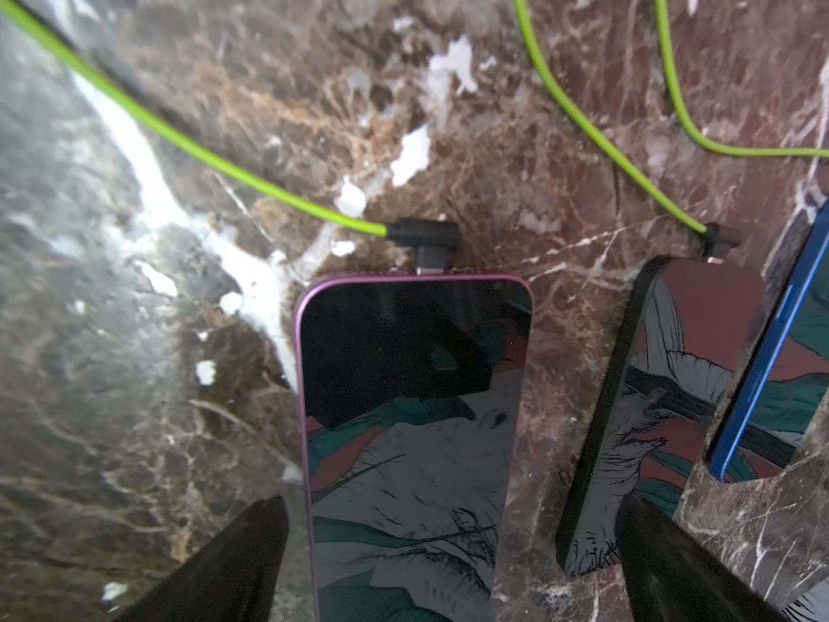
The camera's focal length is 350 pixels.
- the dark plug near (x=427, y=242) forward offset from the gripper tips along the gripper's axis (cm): 3.1
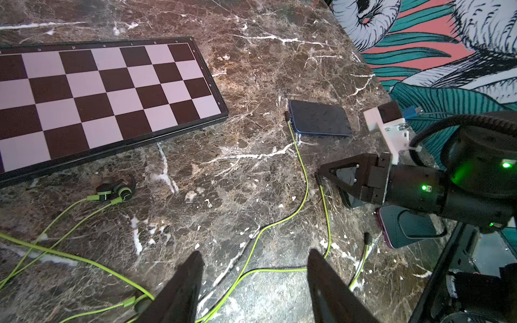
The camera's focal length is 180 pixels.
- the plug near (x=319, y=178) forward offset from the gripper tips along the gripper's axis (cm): 21.9
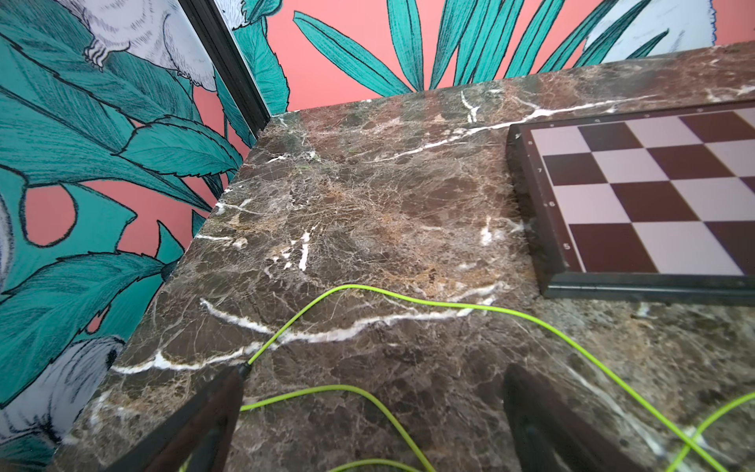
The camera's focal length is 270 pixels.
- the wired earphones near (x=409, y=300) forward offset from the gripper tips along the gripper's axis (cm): 7.7
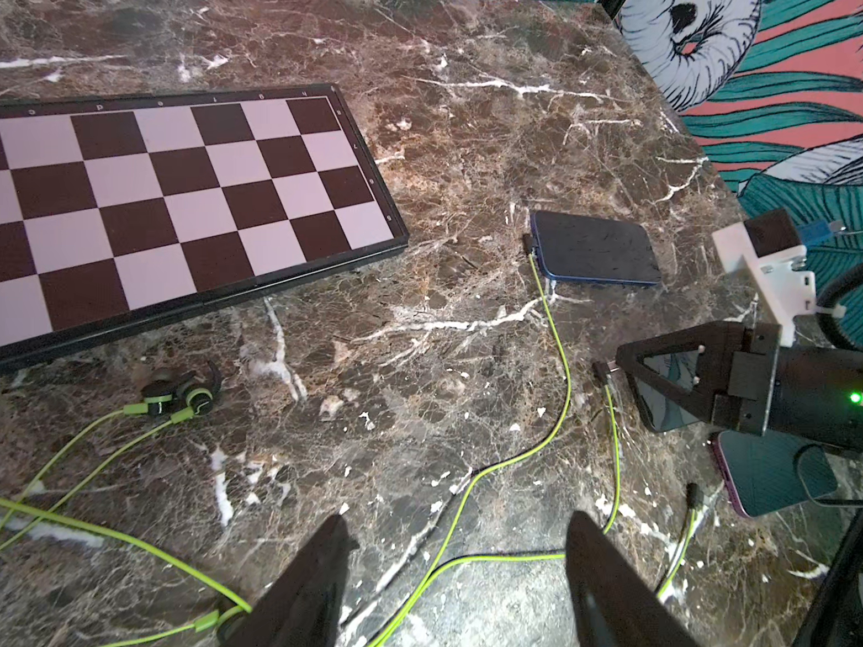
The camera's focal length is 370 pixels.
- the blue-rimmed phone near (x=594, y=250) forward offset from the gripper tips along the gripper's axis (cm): 30.8
